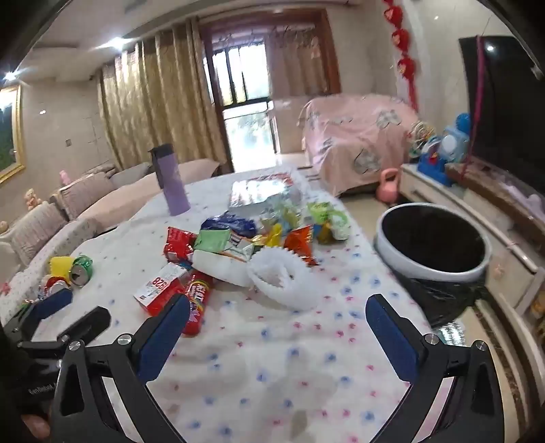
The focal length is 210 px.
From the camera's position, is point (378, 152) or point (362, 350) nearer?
point (362, 350)

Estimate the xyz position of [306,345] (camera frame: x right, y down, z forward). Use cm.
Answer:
(2.9, 11.2, 18.7)

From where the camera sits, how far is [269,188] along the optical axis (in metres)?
0.497

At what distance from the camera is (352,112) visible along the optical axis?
153.5 centimetres

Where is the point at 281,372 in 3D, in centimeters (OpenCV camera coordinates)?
(0.4, 13.1, 16.5)

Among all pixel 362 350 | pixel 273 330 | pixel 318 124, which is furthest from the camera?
pixel 318 124

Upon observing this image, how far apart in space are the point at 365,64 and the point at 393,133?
133.7 centimetres

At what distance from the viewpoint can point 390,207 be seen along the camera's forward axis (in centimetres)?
138.2

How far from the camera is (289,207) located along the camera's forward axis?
33.8 centimetres

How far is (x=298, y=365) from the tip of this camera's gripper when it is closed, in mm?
99

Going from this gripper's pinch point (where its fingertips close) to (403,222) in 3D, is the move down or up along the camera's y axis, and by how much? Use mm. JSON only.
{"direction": "up", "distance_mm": 57}

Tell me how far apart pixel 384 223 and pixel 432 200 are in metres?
0.969

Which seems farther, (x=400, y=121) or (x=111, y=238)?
(x=400, y=121)

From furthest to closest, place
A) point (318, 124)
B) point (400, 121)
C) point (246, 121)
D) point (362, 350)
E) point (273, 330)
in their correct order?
point (246, 121) → point (318, 124) → point (400, 121) → point (273, 330) → point (362, 350)

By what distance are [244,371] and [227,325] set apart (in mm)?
63

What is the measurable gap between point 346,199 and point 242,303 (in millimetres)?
1485

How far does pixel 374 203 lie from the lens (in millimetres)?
1463

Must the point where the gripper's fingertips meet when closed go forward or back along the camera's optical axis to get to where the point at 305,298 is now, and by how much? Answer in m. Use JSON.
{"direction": "forward", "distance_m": 0.084}

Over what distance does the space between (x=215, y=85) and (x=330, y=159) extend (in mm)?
1691

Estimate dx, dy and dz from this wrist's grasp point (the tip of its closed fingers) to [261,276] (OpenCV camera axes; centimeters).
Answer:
(-1.8, 1.0, 9.5)

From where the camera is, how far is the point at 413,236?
1.171 ft

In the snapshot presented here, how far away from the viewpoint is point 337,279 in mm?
262

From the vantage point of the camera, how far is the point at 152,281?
26.4 cm

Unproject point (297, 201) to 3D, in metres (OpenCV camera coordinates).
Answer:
(0.044, -0.069, 0.445)

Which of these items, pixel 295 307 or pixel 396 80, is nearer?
pixel 295 307

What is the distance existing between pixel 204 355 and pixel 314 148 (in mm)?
1924

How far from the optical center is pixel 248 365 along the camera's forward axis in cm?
17.6
